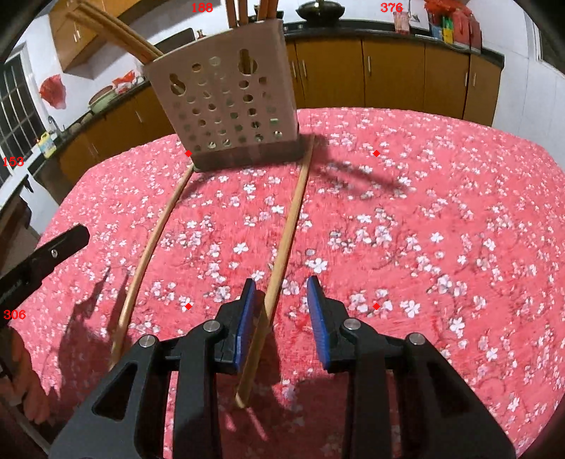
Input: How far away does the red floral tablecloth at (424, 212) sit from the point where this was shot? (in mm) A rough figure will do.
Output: 150 mm
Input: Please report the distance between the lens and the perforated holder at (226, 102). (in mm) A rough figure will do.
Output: 174 mm
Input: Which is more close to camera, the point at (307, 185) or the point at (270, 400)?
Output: the point at (270, 400)
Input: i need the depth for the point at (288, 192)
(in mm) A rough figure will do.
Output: 190 mm
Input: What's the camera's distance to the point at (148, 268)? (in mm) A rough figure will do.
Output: 165 mm
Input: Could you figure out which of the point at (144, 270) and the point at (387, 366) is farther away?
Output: the point at (144, 270)
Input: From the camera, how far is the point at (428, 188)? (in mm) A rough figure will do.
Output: 166 mm
